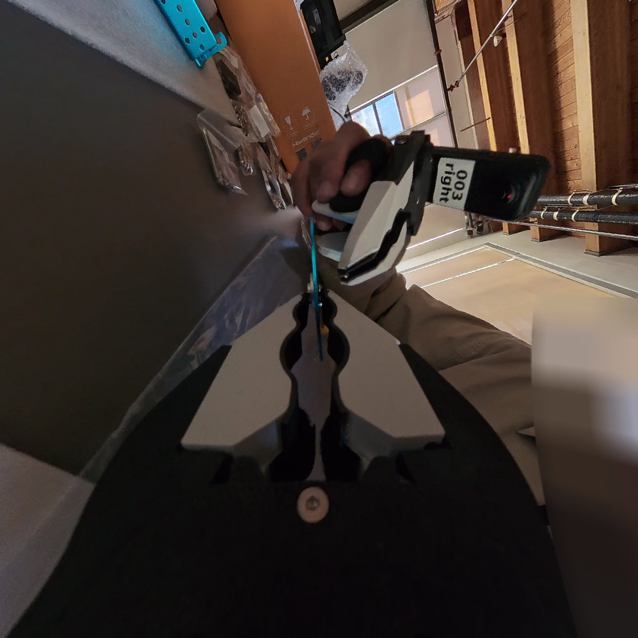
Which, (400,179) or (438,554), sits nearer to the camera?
(438,554)

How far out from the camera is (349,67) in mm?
506

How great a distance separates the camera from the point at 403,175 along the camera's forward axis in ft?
0.562

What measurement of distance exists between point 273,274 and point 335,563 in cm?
22.6

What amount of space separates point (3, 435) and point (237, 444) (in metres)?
0.061

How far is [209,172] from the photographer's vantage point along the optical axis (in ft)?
0.641

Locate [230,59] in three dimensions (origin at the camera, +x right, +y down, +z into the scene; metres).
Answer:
(-0.089, -0.260, 0.268)

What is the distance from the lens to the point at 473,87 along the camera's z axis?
189.02 inches

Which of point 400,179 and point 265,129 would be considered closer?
point 400,179

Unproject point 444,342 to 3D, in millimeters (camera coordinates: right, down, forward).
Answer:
(185, 35, 397)

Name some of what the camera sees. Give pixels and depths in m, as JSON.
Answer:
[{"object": "thin blue round plate", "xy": [313, 255], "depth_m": 0.148}, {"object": "orange box", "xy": [269, 69], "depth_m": 0.339}]

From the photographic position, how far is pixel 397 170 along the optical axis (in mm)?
165

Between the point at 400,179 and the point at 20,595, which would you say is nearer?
the point at 20,595

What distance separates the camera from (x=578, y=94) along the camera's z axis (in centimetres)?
279.7

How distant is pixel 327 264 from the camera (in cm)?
36.1

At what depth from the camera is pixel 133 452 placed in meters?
0.062

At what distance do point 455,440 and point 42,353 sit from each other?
0.386 feet

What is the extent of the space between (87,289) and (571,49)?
5.214 metres
